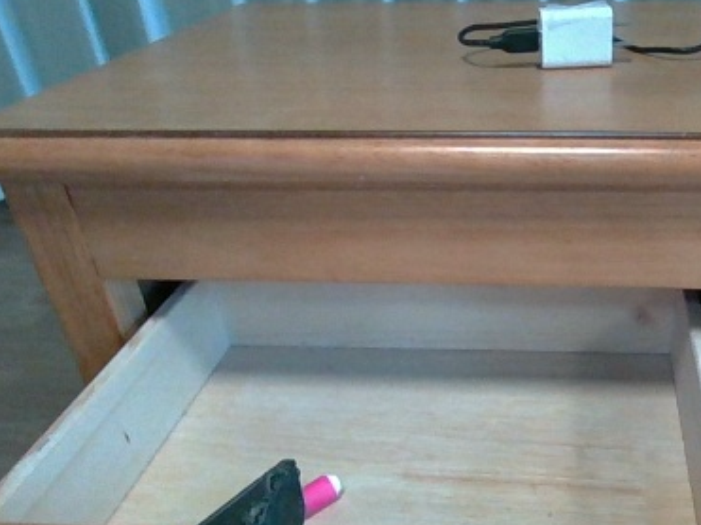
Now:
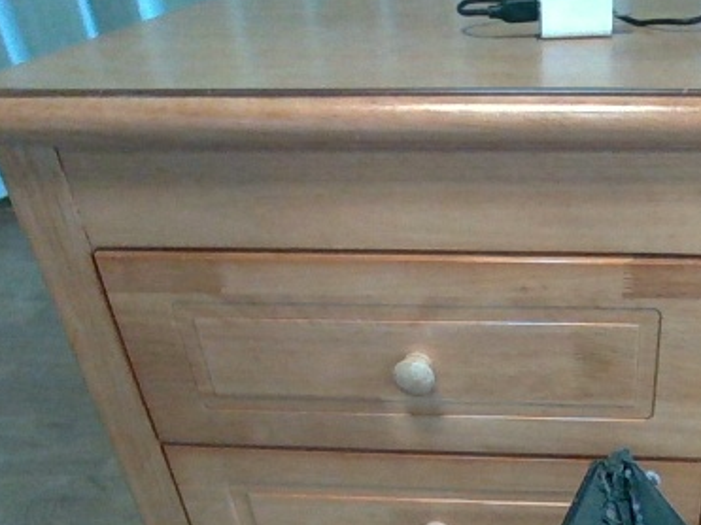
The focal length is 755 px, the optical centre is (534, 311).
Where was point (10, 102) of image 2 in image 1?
[21, 142]
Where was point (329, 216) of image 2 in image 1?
[334, 250]
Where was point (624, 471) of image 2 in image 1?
on the gripper
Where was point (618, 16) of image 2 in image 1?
[618, 42]
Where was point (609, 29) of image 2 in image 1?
[609, 58]
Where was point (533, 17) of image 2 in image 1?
[534, 48]
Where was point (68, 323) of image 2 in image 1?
[78, 351]
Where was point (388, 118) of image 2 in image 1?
[392, 159]
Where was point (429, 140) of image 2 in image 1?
[433, 181]
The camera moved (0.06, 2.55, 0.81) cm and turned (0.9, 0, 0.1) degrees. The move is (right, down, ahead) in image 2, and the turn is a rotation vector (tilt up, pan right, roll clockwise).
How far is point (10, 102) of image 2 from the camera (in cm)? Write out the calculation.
Same point in image 1: (21, 142)
Lens distortion: too large to triangulate
Depth by eye: about 38.0 cm
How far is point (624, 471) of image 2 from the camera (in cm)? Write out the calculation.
Same point in image 1: it moves with the camera, so can't triangulate
Depth by eye: about 9.5 cm
